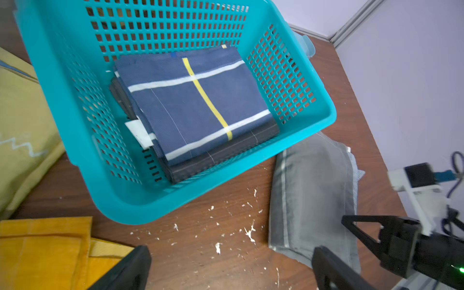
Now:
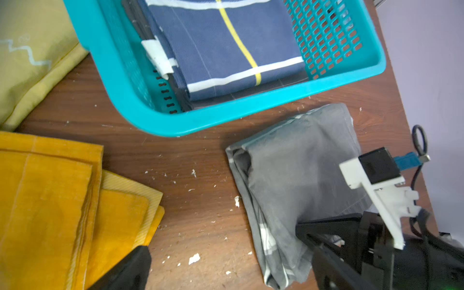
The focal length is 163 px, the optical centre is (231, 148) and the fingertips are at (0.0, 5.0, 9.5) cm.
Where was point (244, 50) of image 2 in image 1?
[216, 113]
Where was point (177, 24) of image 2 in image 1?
[156, 103]
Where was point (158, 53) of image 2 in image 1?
[139, 131]
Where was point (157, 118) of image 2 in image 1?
[137, 210]
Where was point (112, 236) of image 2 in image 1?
out of view
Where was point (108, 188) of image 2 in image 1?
[95, 255]
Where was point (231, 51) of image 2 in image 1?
[205, 116]
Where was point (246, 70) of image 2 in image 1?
[218, 130]
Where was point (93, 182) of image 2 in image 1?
[82, 253]
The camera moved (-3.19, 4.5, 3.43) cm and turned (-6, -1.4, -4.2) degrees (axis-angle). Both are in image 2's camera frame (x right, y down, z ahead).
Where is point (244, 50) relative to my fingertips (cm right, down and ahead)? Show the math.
In image 1: (216, 113)
Lens distortion: small, but non-square pixels can throw off triangulation
Depth: about 22.8 cm
Right of the camera: about 1.8 cm
Down from the camera: about -12.8 cm
From the fingertips = (right, down, depth) - fingertips = (1.8, -12.8, 22.8) - (0.0, 5.0, 9.5) = (1.8, -17.8, 13.3) cm
Between the fingers? no
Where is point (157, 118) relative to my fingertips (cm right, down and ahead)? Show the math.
In image 1: (137, 210)
Lens distortion: small, but non-square pixels can throw off triangulation
Depth: about 10.0 cm
Right of the camera = (x - centre x) * depth / focal length = (157 - 231) * 10.0 / 163 = -4.5 cm
Down from the camera = (y - centre y) * depth / focal length = (118 - 148) * 10.0 / 163 = -1.8 cm
From the fingertips = (right, down, depth) - fingertips = (-4.5, -1.8, 10.0) - (0.0, 5.0, 9.5) = (-4.5, -6.8, 0.5) cm
Between the fingers? no
